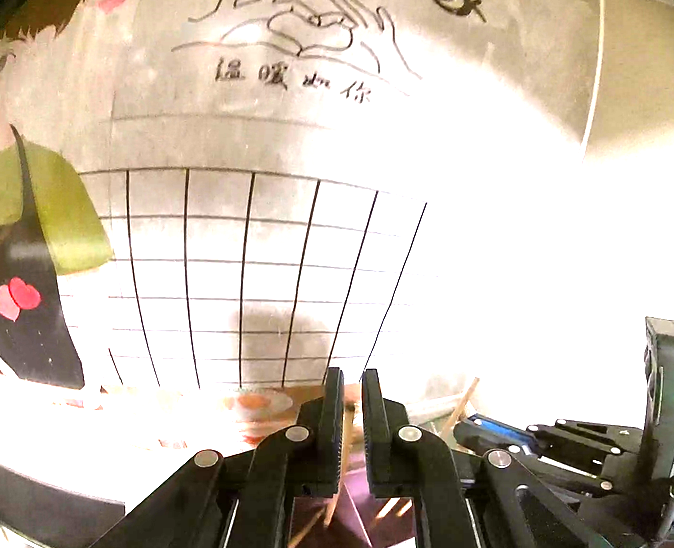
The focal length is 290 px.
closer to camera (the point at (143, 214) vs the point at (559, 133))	the point at (143, 214)
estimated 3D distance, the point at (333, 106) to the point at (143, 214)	0.133 metres
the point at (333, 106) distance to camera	0.156 metres
